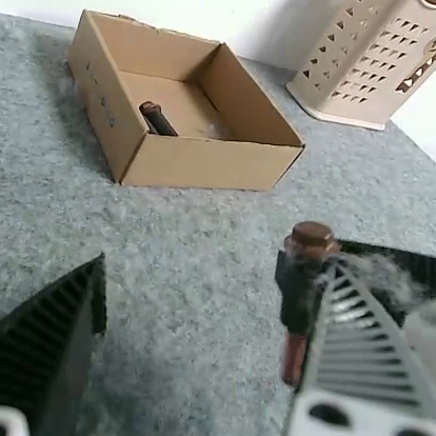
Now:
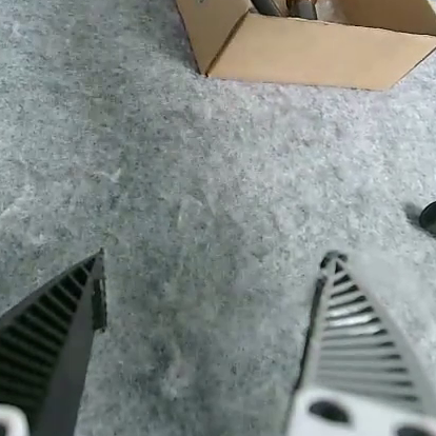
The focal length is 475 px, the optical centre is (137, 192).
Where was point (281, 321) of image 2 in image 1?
[196, 382]
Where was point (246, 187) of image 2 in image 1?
[159, 272]
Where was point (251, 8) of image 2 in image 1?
[149, 131]
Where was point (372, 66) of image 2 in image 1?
[252, 172]
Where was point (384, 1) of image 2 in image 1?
[257, 123]
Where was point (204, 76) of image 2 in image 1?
[118, 184]
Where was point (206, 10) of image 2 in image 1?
[116, 133]
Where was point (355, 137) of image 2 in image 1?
[247, 228]
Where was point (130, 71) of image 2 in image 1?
[56, 182]
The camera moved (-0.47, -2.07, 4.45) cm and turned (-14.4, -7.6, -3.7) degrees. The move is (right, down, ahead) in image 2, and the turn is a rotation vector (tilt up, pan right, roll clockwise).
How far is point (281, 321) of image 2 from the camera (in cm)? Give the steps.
Match in image 1: (196, 382)
Lens distortion: small
Without the rotation = (196, 382) rotated by (14.4, 7.6, 3.7) degrees = (247, 262)
Parallax in y = 262 − 321 = -59 px
Pixels from centre = 262 − 192 = 70 px
Depth = (focal length × move down − pixels from centre × move ahead) / parallax = (475 × (-2.07) − 70 × 4.45) / (-59) = (-983.25 − 311.5) / (-59) = -1294.75 / (-59) = 21.9 cm
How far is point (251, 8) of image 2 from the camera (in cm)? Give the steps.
Match in image 1: (149, 131)
Lens distortion: small
Without the rotation = (149, 131) rotated by (14.4, 7.6, 3.7) degrees = (224, 4)
Parallax in x = 224 − 251 = -27 px
Pixels from centre = 224 − 137 = 87 px
Depth = (focal length × move right − pixels from centre × move ahead) / parallax = (475 × (-0.47) − 87 × 4.45) / (-27) = (-223.25 − 387.15) / (-27) = -610.4 / (-27) = 22.6 cm
